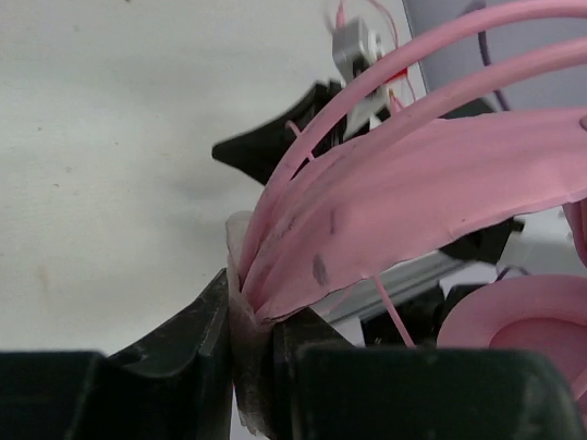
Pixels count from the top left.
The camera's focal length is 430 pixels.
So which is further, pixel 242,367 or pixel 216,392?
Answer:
pixel 242,367
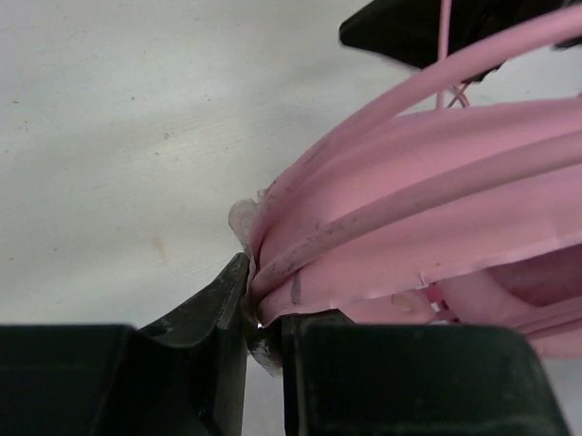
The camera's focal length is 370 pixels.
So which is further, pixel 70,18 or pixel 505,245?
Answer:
pixel 70,18
